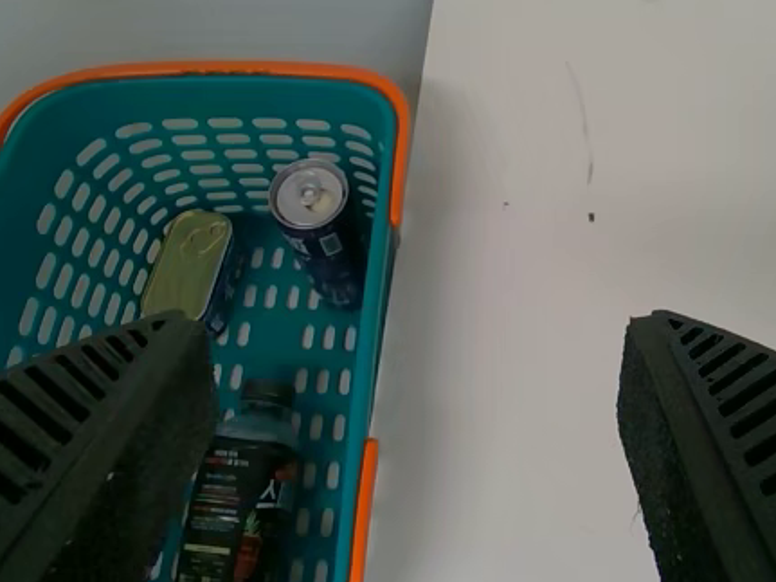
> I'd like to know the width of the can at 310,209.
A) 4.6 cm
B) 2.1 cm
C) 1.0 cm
A
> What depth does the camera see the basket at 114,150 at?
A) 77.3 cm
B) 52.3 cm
B
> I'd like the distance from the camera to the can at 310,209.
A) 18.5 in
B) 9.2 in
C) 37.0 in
A
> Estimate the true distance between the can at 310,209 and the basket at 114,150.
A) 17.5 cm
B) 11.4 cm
A
